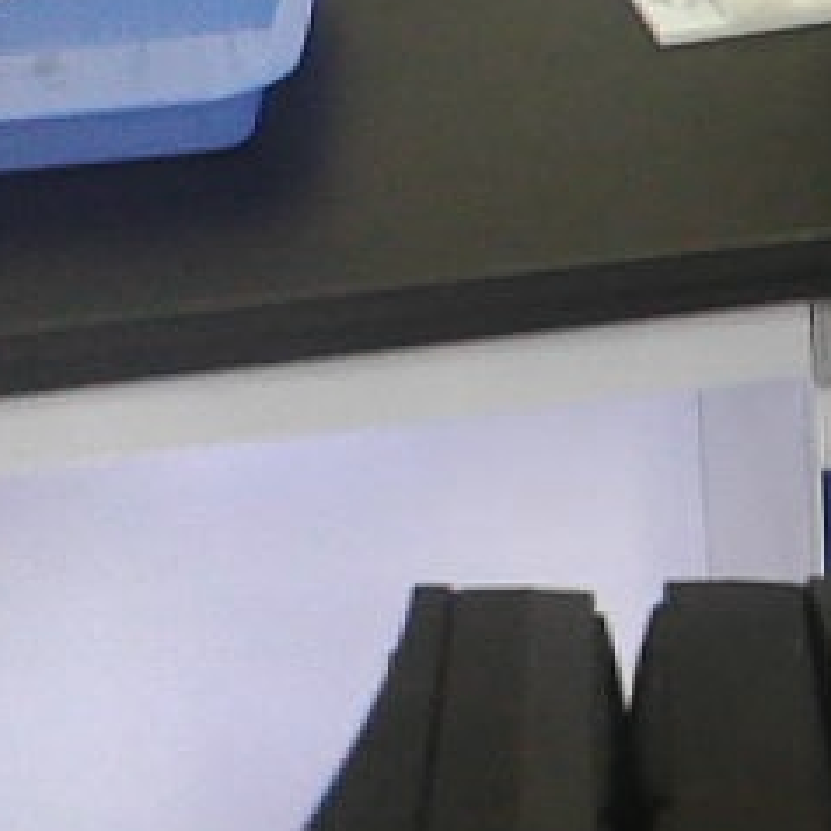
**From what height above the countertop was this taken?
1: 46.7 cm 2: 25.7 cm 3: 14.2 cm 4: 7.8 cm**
2: 25.7 cm

